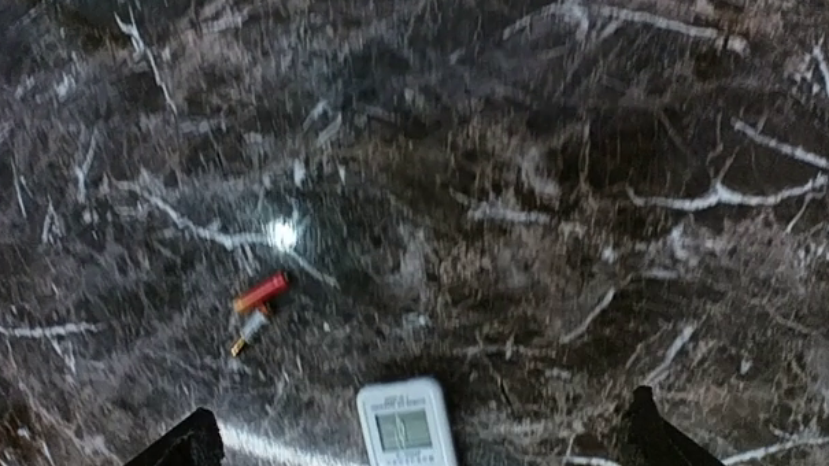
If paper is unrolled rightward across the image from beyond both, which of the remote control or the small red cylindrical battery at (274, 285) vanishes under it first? the small red cylindrical battery
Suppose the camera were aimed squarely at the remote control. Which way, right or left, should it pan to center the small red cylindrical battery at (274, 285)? left
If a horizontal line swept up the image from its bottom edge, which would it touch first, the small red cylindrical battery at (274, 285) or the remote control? the remote control
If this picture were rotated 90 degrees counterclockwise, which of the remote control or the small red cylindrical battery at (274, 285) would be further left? the small red cylindrical battery
